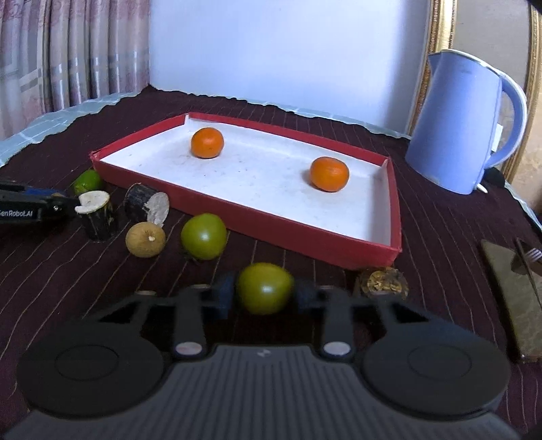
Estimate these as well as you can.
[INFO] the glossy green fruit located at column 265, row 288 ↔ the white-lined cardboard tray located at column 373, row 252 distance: 0.087 meters.
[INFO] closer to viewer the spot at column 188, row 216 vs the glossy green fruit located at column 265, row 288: The glossy green fruit located at column 265, row 288.
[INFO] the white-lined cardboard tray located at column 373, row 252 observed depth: 0.165 meters.
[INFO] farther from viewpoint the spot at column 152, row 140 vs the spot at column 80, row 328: The spot at column 152, row 140.
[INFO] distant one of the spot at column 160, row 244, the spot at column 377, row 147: The spot at column 377, row 147.
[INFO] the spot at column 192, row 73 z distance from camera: 0.976 meters.
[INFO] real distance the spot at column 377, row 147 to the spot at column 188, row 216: 0.379 meters.
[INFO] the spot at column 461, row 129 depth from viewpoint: 0.292 meters.
